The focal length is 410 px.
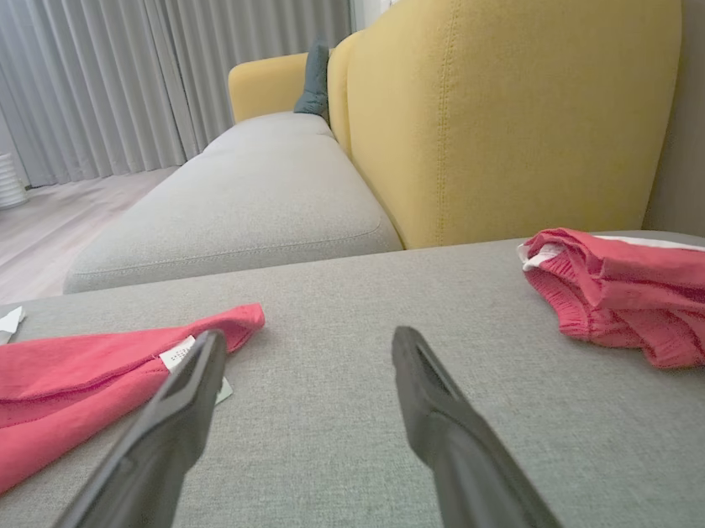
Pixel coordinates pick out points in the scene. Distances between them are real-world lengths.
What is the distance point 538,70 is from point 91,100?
3.959 m

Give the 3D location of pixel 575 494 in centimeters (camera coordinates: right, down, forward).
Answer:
(9.8, 10.2, 18.2)

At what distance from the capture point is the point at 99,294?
0.426 metres

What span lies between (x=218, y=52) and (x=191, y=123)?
61.8 cm

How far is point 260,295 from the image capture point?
370mm

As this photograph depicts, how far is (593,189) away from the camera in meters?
0.577

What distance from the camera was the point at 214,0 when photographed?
330.8cm

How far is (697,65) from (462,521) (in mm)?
667

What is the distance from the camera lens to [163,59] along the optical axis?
3.393 metres

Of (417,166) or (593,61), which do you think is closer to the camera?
(593,61)

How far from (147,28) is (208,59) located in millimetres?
512

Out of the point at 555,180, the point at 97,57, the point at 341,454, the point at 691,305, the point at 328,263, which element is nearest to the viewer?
the point at 341,454

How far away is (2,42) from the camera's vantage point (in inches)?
122.24

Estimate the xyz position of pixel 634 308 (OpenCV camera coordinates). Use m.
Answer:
(0.155, 0.025, 0.242)

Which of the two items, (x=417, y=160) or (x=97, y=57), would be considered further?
(x=97, y=57)

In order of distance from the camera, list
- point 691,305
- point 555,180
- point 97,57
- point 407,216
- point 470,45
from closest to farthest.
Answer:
point 691,305, point 470,45, point 555,180, point 407,216, point 97,57

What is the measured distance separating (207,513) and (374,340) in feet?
0.501

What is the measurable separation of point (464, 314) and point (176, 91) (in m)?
3.865

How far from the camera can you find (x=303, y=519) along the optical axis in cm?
17.3

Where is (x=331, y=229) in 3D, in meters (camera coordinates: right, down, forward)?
(-0.034, -0.053, 0.653)

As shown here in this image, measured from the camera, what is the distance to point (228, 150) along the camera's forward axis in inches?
54.83

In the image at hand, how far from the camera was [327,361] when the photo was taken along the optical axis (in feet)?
0.880

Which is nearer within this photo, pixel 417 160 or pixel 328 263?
pixel 328 263
